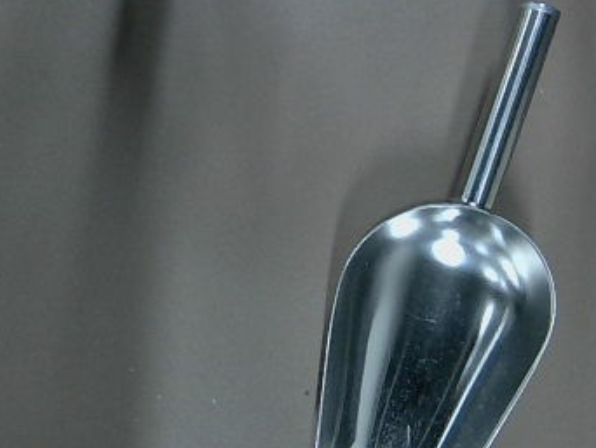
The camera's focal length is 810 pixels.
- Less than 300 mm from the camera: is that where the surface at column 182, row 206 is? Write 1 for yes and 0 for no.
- 0
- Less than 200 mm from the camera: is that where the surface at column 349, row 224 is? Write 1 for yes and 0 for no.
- 0
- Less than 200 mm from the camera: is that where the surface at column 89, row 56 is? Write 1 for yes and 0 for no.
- 0
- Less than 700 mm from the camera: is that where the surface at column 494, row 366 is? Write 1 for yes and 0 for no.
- 1
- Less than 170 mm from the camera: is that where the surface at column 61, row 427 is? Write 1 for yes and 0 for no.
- 0
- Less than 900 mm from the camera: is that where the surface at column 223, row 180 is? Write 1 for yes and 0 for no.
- 1
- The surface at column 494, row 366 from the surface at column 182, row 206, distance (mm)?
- The distance is about 165 mm.
